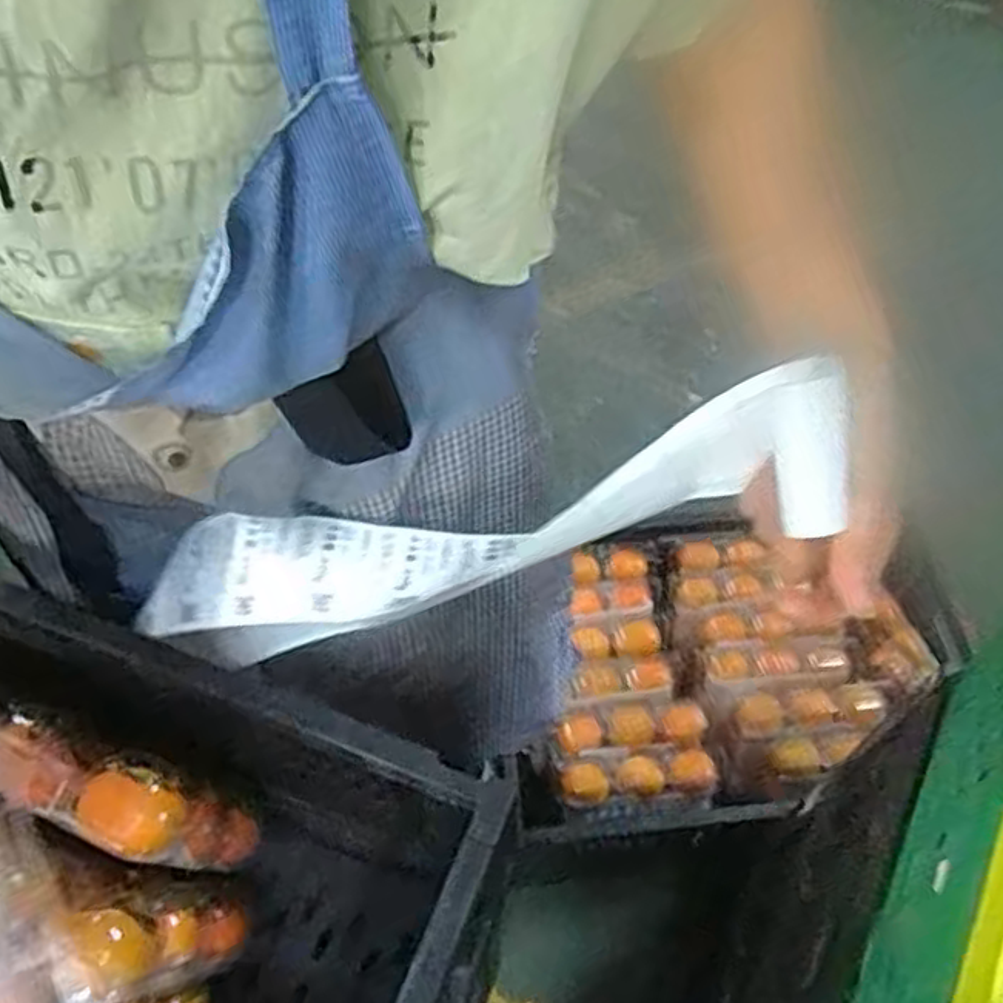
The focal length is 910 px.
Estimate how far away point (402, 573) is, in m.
0.415
